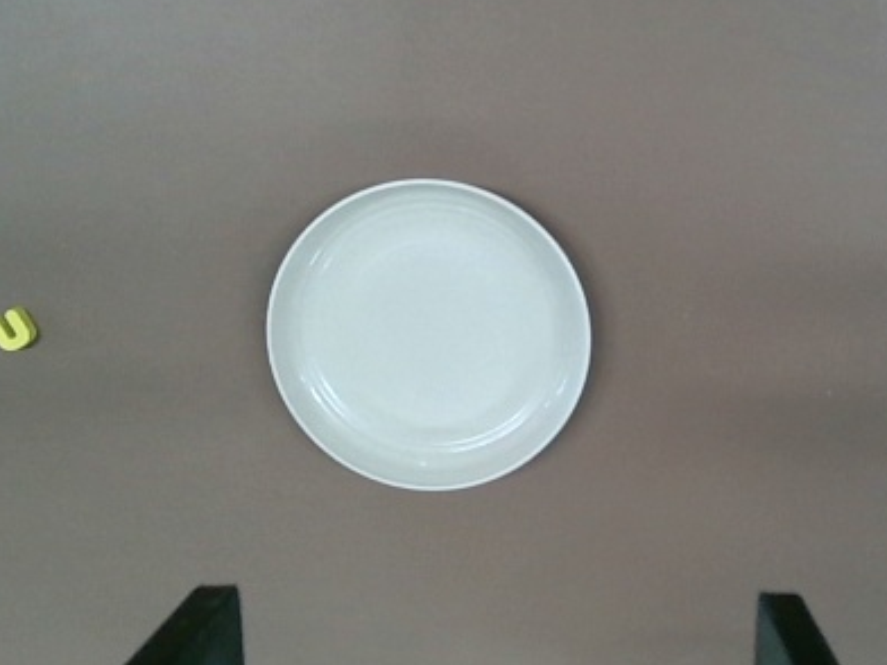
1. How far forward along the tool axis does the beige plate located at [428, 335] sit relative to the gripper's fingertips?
0.398 m
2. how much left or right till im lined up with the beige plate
0.072 m to the left
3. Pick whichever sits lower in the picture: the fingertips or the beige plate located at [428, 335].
the fingertips
